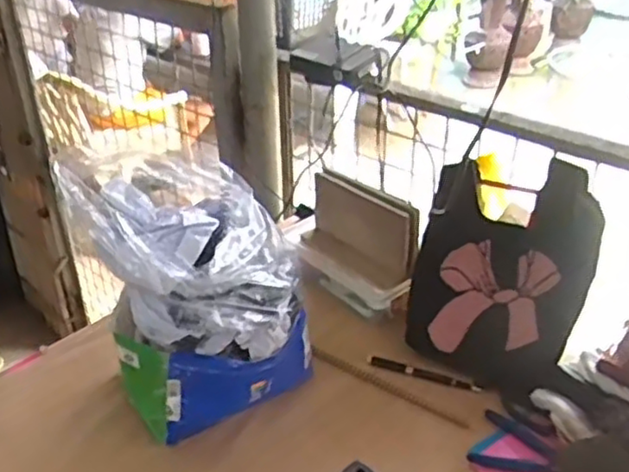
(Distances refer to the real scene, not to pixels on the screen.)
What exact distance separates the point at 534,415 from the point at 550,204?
0.27m

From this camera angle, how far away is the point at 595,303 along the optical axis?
3.544 feet

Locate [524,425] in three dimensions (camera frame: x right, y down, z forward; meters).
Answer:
(0.260, 0.235, 0.859)

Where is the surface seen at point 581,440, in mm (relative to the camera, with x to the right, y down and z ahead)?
(314, 240, 817)

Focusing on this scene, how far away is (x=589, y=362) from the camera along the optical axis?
2.874 feet

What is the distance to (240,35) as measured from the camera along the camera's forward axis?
44.07 inches

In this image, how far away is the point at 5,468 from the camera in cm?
77.0

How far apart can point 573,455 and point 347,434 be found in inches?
10.38

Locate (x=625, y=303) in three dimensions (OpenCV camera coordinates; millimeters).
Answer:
(460, 100, 1023)

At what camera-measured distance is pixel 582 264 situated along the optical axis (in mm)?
899

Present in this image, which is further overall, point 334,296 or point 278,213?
point 278,213

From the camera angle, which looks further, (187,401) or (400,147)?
(400,147)

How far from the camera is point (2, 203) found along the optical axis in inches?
102.38

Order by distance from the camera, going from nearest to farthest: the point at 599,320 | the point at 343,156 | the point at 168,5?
the point at 599,320, the point at 343,156, the point at 168,5

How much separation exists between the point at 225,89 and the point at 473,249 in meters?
0.52

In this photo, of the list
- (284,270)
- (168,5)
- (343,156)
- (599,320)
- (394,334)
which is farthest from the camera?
(168,5)

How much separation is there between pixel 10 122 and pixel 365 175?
4.688ft

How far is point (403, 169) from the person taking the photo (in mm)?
1119

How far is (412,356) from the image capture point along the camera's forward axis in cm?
94.9

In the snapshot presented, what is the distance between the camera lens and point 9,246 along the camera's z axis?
8.866ft

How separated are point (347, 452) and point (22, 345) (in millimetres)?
2179

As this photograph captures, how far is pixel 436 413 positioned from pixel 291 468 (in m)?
0.21

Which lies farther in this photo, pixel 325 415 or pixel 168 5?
pixel 168 5
